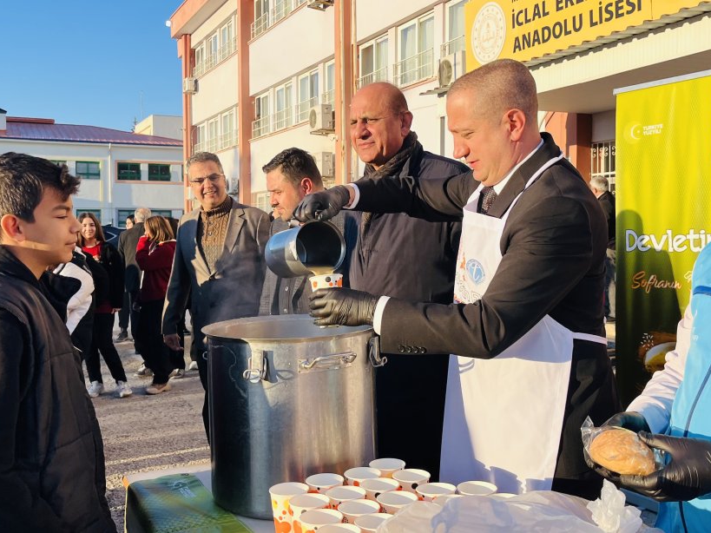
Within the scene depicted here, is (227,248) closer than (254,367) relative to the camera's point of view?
No

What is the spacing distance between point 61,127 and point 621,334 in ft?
138

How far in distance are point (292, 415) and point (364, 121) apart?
1.45 meters

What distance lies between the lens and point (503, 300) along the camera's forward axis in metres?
1.68

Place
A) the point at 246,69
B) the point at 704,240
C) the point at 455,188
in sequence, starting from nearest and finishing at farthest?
1. the point at 455,188
2. the point at 704,240
3. the point at 246,69

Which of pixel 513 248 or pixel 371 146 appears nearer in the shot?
pixel 513 248

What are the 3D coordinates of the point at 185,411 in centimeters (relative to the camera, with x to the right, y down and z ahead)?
(-148, 126, 611)

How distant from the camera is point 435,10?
11.7 m

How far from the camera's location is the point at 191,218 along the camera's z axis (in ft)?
15.2

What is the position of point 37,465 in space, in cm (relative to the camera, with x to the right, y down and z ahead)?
(-75, 47, 168)

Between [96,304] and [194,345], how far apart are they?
2.56 meters

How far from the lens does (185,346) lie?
9.11m

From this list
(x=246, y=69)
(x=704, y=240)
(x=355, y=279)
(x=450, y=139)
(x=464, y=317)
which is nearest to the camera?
(x=464, y=317)

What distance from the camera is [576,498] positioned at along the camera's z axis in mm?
1495

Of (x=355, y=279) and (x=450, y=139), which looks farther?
(x=450, y=139)

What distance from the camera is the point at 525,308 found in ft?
5.53

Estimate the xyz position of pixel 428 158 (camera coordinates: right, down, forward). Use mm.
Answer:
(303, -448, 2859)

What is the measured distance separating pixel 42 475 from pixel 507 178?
1.43 meters

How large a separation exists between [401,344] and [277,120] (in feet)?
58.4

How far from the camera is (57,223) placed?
188 cm

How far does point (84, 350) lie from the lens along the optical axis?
605 cm

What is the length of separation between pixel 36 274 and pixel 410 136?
1583 mm

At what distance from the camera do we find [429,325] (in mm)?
1701
